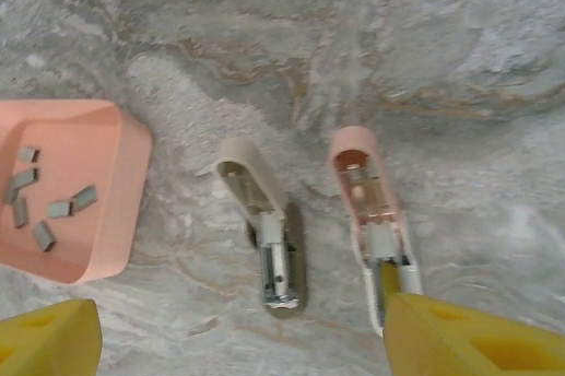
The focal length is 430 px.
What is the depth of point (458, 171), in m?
0.226
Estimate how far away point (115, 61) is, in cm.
37.7
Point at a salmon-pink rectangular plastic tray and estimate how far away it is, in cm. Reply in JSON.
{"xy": [91, 144], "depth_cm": 36.4}
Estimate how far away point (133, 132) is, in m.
0.307
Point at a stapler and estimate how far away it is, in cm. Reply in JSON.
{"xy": [383, 248], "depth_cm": 21.7}
